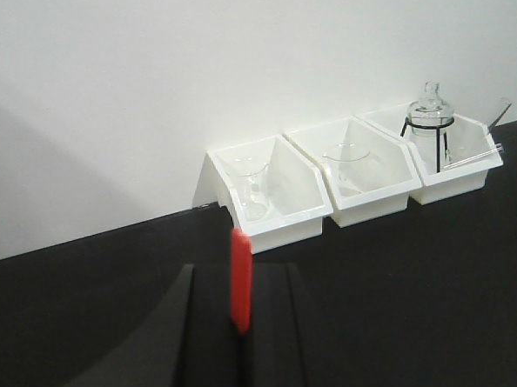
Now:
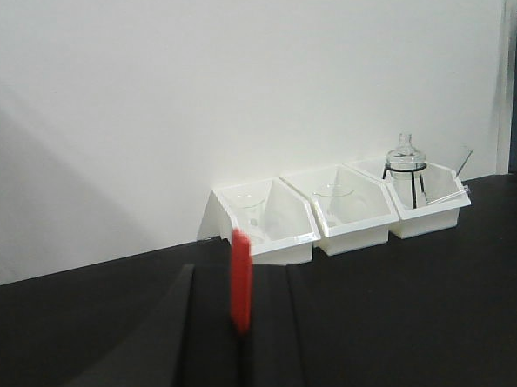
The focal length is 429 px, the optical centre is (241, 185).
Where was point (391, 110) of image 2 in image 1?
[412, 50]
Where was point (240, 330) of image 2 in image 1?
on the gripper
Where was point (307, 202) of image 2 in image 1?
[317, 168]
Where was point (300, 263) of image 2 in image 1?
[308, 240]
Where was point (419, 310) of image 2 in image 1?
[448, 301]
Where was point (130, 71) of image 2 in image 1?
[101, 14]
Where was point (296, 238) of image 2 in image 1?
[304, 213]
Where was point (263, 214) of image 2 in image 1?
[265, 177]
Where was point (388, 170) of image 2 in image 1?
[409, 126]
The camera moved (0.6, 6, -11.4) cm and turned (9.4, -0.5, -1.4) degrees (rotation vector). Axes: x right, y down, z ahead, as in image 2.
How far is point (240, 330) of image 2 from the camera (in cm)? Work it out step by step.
Same point in image 1: it moves with the camera, so can't triangulate
Depth ≈ 8.9 cm
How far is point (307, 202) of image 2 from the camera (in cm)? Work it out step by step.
Same point in image 1: (317, 168)
Lens distortion: small
Corrected for the turn = (317, 168) rotated by (-9.4, 0.5, 1.4) degrees = (321, 241)
Shift in y = 241 - 202 = 39 px
Pixels from centre = 241 - 185 = 56 px
Depth = (focal length · move down - pixels from centre · move ahead) / shift = (429 · 6 - 56 · (-11.4)) / 39 = (2574 - (-638.4)) / 39 = 3212.4 / 39 = 82.4 cm
